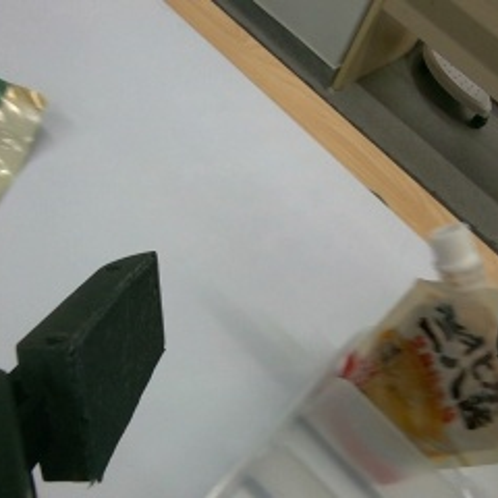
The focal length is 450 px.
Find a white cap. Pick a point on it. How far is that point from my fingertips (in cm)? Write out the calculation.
Where the fingertips would meet: pixel (327, 274), depth ≈ 11.2 cm
White cap: pixel (453, 243), depth ≈ 19.2 cm
Forward = object depth - fingertip depth = 19.2 - 11.2 = 8.0 cm
Right of the fingertips ≈ 6.0 cm
Down from the fingertips ≈ -0.9 cm
Straight-line distance = √(forward² + right² + down²) = √(8.0² + 6.0² + (-0.9)²) = 10.0 cm
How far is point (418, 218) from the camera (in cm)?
47.2
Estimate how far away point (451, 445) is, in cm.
21.1
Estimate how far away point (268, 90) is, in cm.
50.1
